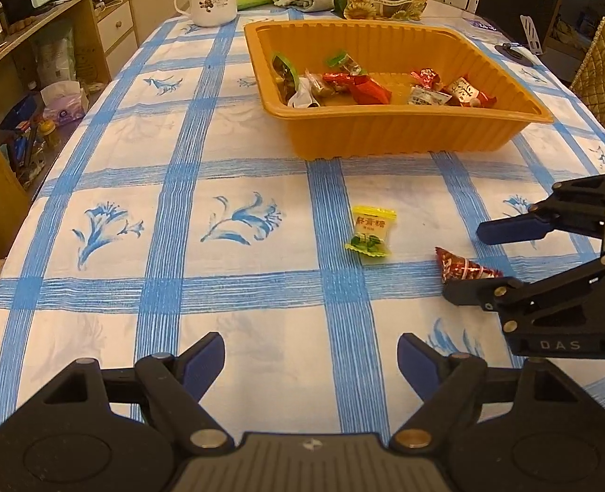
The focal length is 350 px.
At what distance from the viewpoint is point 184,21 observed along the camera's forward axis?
52.7 cm

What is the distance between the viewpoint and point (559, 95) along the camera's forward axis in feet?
1.458

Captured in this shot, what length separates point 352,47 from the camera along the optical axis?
36.9cm

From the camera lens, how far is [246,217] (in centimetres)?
25.1

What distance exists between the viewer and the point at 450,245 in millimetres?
243

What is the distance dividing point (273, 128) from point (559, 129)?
395 mm

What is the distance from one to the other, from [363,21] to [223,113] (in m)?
0.204

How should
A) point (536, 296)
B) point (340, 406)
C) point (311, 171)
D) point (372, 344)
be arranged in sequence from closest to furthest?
point (536, 296) → point (340, 406) → point (372, 344) → point (311, 171)

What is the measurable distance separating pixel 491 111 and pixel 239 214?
0.727ft

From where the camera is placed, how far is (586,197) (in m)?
0.166

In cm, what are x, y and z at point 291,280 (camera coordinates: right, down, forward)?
(-0.7, 2.1, 22.2)

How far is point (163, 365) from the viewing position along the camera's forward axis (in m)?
0.088

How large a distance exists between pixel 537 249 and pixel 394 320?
0.151 metres

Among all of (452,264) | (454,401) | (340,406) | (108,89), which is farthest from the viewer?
(108,89)

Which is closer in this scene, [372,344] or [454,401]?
[454,401]

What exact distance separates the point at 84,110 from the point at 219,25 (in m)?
0.642

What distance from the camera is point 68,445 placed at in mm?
48

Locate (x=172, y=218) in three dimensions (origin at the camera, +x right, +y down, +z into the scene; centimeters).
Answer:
(-9.7, -2.1, 24.8)

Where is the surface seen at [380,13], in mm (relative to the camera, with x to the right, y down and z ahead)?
(142, -434, 536)

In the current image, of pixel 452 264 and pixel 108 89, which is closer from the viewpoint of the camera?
pixel 452 264

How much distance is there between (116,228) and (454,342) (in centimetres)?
25.3

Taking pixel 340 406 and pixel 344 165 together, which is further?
pixel 344 165

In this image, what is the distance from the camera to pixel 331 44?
36.2 centimetres
